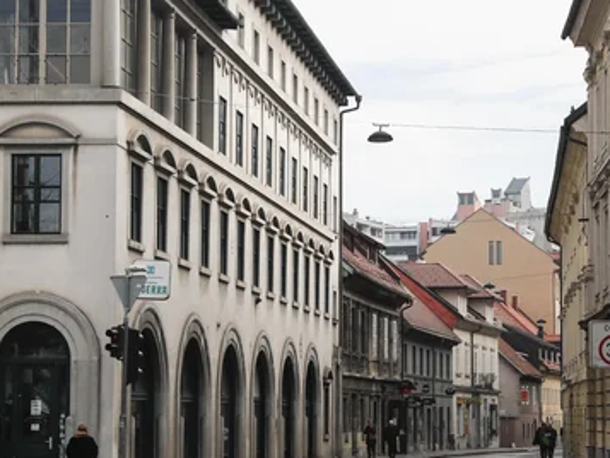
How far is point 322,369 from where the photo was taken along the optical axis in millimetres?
60038

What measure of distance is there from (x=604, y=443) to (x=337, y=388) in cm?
2257

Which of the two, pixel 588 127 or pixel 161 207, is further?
pixel 588 127

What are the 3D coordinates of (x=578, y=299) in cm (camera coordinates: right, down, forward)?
(940, 244, 5485)

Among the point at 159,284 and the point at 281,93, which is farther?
the point at 281,93

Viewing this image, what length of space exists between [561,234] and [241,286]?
25.9 meters

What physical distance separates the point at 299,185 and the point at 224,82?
520 inches

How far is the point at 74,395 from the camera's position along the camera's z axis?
109ft

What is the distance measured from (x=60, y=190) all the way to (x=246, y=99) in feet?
46.6

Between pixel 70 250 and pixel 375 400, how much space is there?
133 feet

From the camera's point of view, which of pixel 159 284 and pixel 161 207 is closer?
pixel 159 284

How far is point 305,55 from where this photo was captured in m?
57.7

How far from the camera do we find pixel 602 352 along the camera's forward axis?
1890 centimetres

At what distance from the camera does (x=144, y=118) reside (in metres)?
35.8

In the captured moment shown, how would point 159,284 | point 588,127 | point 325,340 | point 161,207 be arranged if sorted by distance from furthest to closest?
point 325,340
point 588,127
point 161,207
point 159,284

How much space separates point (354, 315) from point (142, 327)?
33609 millimetres

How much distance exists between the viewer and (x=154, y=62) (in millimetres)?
37820

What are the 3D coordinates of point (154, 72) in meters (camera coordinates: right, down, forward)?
(-3.59, -3.73, 37.91)

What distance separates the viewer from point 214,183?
4283 cm

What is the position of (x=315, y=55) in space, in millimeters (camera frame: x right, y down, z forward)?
(376, -6413, 58947)

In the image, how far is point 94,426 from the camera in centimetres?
3320

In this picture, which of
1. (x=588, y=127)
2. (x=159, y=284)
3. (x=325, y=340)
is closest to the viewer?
(x=159, y=284)

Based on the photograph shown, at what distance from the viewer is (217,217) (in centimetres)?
4332
